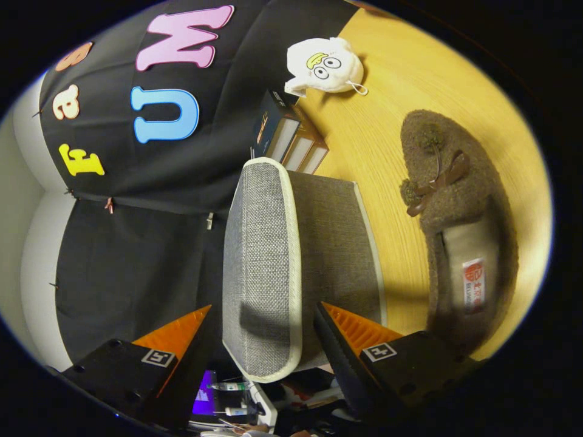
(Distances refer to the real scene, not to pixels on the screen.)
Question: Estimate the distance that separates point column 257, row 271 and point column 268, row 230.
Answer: 0.038 m

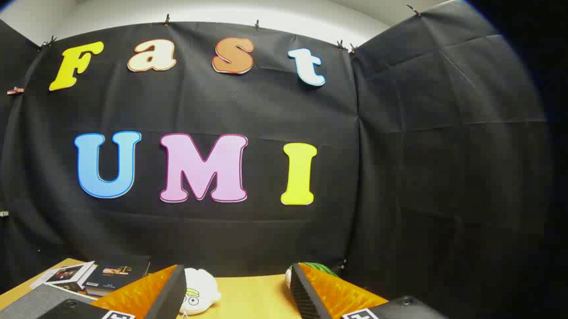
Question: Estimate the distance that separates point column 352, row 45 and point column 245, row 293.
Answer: 1.683 m

